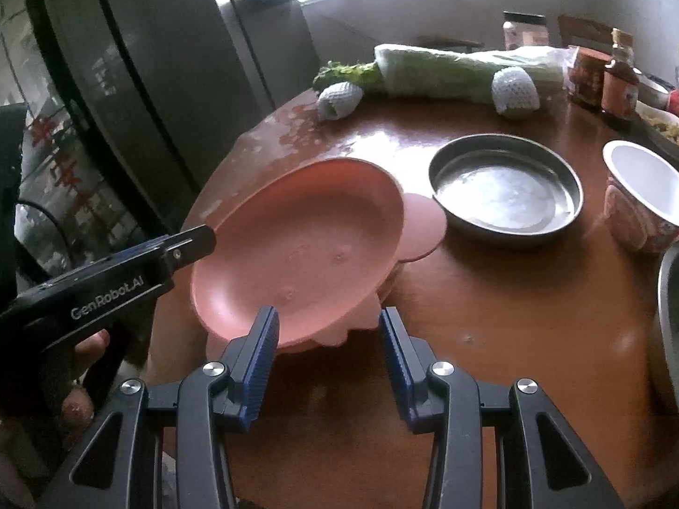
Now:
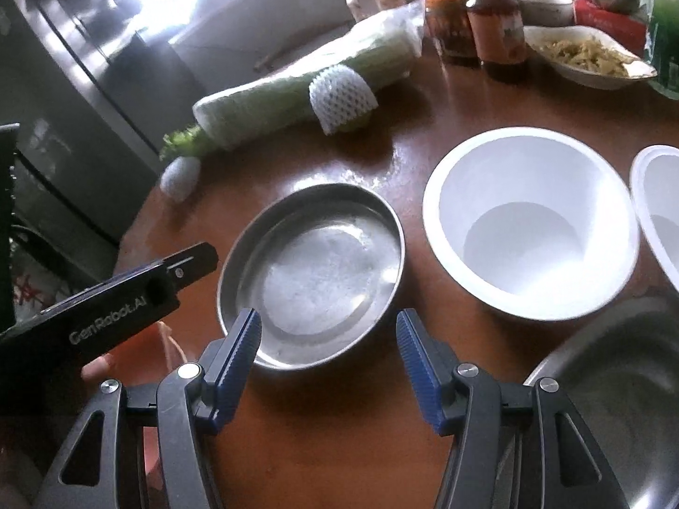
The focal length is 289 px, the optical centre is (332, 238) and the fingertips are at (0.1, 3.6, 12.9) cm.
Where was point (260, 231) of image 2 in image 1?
[455, 152]
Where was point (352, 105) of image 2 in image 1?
[527, 98]
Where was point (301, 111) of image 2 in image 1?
[467, 90]
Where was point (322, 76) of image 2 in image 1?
[509, 69]
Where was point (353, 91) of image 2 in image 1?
[529, 89]
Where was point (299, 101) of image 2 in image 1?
[473, 81]
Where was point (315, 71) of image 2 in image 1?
[498, 64]
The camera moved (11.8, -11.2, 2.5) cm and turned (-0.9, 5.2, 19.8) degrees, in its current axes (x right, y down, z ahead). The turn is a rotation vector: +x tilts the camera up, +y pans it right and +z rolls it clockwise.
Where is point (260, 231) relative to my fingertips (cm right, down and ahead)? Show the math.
In image 1: (455, 152)
Lens distortion: too large to triangulate
Depth by eye ≈ 23.2 cm
Right of the camera = (x - centre x) · depth / focal length = (260 - 332) · 23.2 / 289 = -5.8 cm
Down from the camera = (y - centre y) · depth / focal length = (231 - 238) · 23.2 / 289 = -0.6 cm
Offset = (right, down, depth) - fingertips = (-5.8, -0.6, 23.2) - (0.1, 3.6, 12.9) = (-5.9, -4.2, 10.3) cm
Between the fingers? no
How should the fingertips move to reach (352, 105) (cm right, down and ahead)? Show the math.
In image 1: (527, 98)
Lens distortion: too large to triangulate
Depth by eye ≈ 24.5 cm
Right of the camera ≈ 1.9 cm
Down from the camera ≈ -12.3 cm
Offset = (right, down, depth) - fingertips = (1.9, -12.3, 24.5) - (0.1, 3.6, 12.9) = (1.8, -15.9, 11.6) cm
Between the fingers? no
